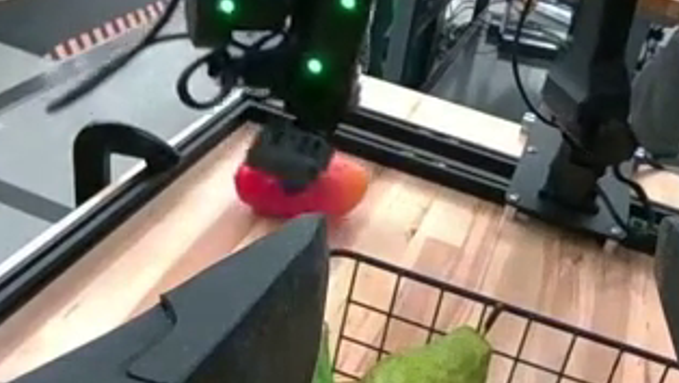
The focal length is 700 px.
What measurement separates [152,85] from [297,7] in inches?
80.92

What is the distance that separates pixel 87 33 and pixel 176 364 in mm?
2898

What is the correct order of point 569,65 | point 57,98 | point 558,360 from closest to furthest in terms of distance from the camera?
point 558,360, point 569,65, point 57,98

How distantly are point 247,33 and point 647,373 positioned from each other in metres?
0.418

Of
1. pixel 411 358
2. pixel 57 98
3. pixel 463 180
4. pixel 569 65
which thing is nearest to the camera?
pixel 411 358

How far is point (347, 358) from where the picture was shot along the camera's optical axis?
54.1 cm

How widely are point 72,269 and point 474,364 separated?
33.5cm

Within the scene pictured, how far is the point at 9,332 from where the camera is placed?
0.538 meters

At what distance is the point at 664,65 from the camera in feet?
5.026

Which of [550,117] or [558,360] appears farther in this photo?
[550,117]

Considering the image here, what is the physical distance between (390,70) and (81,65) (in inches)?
45.38

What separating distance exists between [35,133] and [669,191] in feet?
6.287

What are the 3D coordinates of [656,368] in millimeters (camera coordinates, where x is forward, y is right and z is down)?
(562, 263, 148)

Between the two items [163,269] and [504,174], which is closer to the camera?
[163,269]

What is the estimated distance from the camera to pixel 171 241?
2.069 ft

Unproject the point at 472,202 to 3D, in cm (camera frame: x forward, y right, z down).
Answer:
(72.2, 14.0, 1.1)

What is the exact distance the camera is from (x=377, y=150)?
29.93 inches

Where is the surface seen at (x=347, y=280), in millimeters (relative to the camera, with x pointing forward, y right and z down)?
(610, 9, 74)

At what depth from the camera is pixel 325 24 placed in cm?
51.1

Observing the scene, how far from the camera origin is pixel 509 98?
2.389 meters

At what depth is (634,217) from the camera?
689 millimetres

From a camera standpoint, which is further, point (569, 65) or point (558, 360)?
point (569, 65)

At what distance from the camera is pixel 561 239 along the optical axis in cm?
68.9
